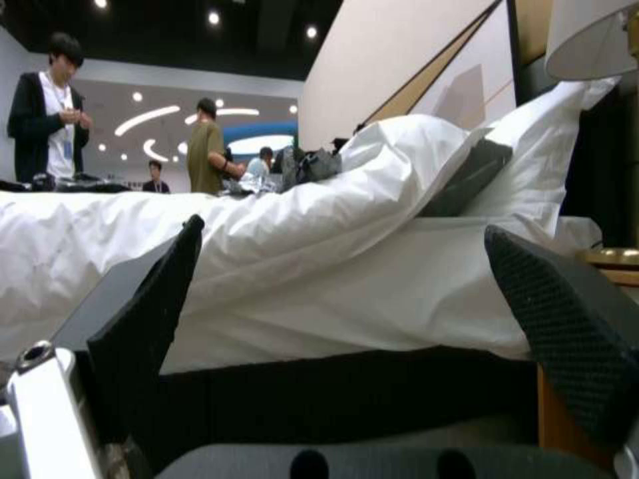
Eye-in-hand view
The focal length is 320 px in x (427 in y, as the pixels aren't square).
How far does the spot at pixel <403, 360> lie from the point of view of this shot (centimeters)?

65.3 centimeters or so.

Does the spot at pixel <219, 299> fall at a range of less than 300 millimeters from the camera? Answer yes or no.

no

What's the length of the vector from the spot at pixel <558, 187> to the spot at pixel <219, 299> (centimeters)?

About 82.4 centimeters.

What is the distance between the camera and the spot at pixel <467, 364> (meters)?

Approximately 0.690 meters.

